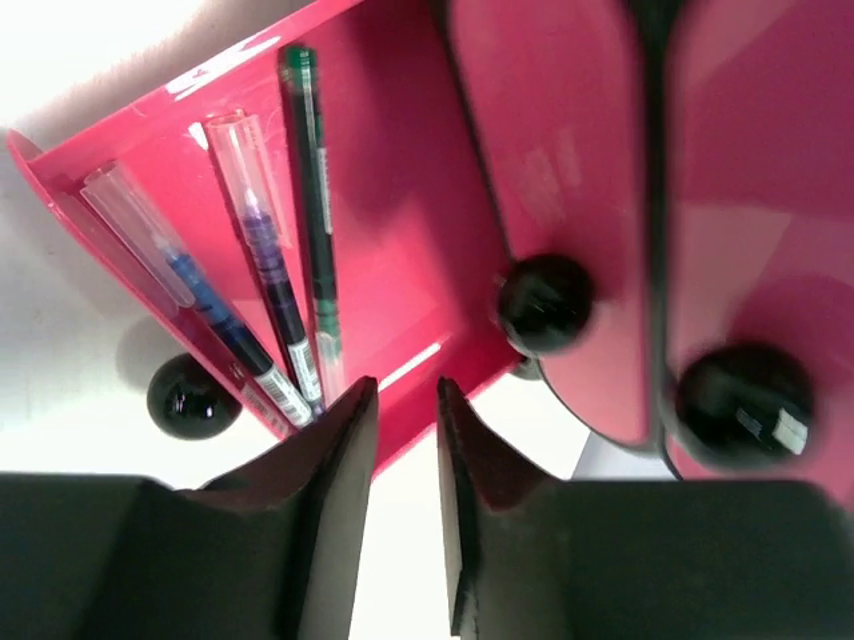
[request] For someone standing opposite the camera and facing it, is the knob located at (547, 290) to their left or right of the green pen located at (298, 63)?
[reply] Left
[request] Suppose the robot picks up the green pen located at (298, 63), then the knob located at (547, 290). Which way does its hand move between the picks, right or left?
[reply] Right
